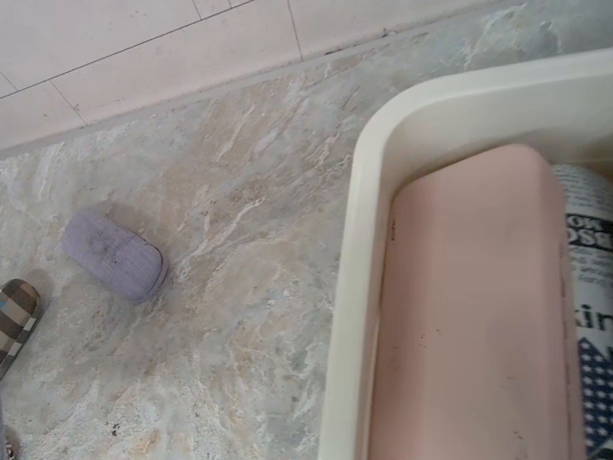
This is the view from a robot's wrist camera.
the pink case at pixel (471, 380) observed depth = 181 mm.
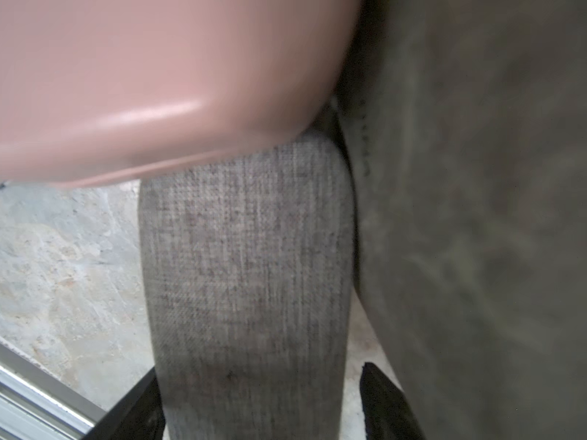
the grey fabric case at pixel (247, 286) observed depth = 63 mm.
